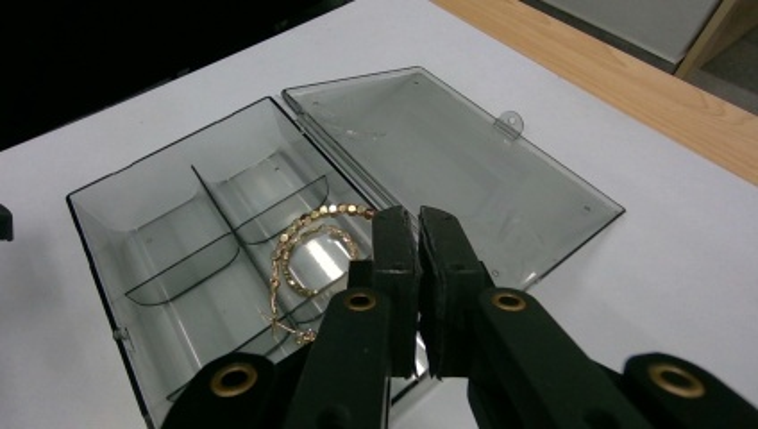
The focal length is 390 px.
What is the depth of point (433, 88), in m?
0.30
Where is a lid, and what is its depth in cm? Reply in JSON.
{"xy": [424, 149], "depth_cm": 25.2}
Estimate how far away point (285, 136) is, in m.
0.26
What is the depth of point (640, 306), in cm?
19.7
